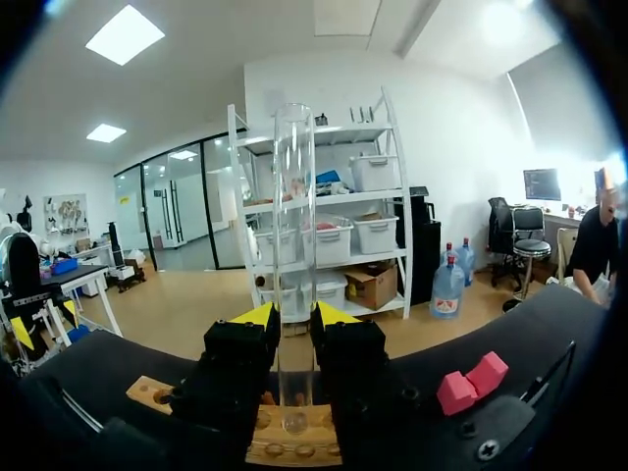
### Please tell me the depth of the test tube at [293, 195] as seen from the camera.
0.3 ft

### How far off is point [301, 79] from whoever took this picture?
5.4 ft

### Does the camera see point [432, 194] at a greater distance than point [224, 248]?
no

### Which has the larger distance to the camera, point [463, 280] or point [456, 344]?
point [463, 280]

